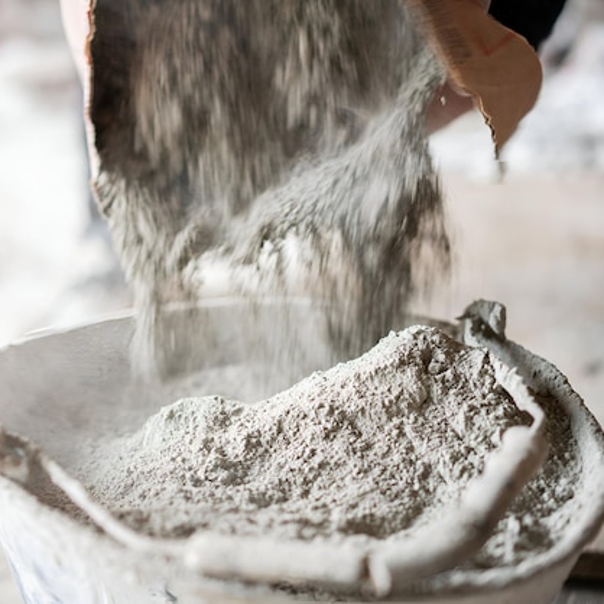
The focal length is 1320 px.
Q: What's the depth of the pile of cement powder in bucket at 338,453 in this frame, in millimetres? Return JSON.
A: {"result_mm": 620}
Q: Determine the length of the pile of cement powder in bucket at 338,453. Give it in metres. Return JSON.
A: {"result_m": 0.230}
